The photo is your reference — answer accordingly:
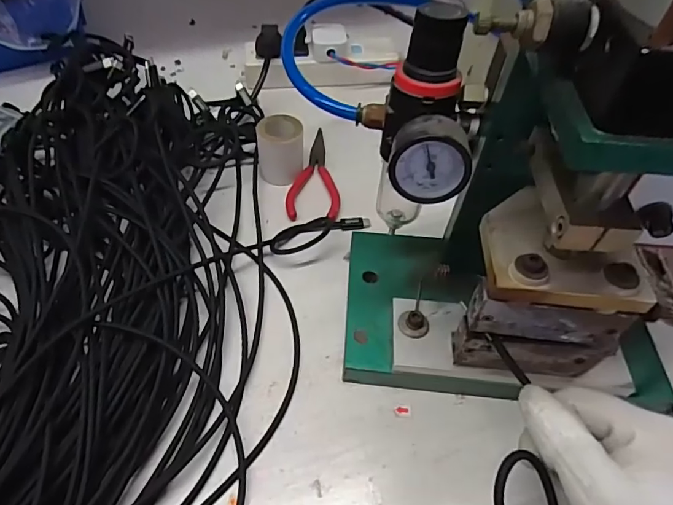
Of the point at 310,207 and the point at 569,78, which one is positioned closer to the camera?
the point at 569,78

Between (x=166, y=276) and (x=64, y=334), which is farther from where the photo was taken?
(x=166, y=276)

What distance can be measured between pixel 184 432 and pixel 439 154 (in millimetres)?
221

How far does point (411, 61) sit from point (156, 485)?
27.8cm

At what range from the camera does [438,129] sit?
0.759 ft

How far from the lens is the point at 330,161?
44.8 cm

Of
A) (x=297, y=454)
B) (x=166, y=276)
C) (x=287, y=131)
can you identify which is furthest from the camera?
(x=287, y=131)

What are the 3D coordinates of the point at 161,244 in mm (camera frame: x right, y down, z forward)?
(-129, -6, 331)

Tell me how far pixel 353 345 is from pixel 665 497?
0.167 metres

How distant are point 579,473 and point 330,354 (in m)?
0.160

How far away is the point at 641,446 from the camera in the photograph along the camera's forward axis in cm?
21.0

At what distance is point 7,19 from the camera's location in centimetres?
47.1

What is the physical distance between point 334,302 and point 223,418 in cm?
11.7

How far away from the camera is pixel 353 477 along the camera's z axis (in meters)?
0.273

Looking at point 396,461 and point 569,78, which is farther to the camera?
point 396,461

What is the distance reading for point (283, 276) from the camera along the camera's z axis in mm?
362

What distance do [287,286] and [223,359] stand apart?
0.076 m

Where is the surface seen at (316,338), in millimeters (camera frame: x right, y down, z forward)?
(-15, 61, 330)

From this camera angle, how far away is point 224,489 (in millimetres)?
261

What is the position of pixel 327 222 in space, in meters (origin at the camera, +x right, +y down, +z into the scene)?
(-0.008, -0.025, 0.396)

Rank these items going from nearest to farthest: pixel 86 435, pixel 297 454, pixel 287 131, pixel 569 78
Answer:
pixel 569 78 < pixel 86 435 < pixel 297 454 < pixel 287 131

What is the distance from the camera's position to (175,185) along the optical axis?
0.356m

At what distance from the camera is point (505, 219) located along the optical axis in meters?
0.248
